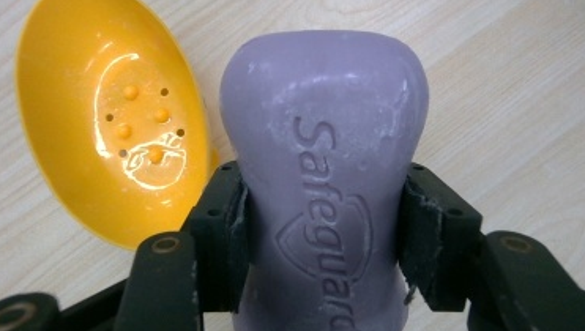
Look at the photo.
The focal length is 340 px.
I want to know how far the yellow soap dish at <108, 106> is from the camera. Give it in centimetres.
Estimated at 17.7 centimetres.
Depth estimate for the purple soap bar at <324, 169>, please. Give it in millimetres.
Roughly 73 millimetres from the viewpoint.
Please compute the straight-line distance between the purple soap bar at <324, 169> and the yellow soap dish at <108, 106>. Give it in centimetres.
approx 15.0 centimetres
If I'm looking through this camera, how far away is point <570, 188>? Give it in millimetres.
Approximately 212 millimetres.
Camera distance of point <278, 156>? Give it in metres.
Around 0.074 metres.
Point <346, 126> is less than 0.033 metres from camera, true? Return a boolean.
false
